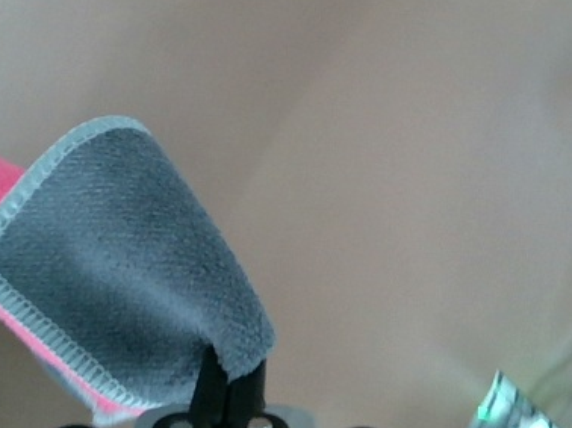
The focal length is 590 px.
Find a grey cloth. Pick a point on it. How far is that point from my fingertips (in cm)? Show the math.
Where the fingertips would meet: pixel (234, 380), depth ≈ 16.4 cm
Grey cloth: pixel (100, 254), depth ≈ 15.9 cm
Forward = object depth - fingertip depth = 15.9 - 16.4 = -0.5 cm
Right of the fingertips ≈ -3.6 cm
Down from the fingertips ≈ -3.6 cm
Straight-line distance = √(forward² + right² + down²) = √((-0.5)² + (-3.6)² + (-3.6)²) = 5.1 cm
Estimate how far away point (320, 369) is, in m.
0.507
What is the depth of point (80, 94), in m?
0.401
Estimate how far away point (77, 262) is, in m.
0.159
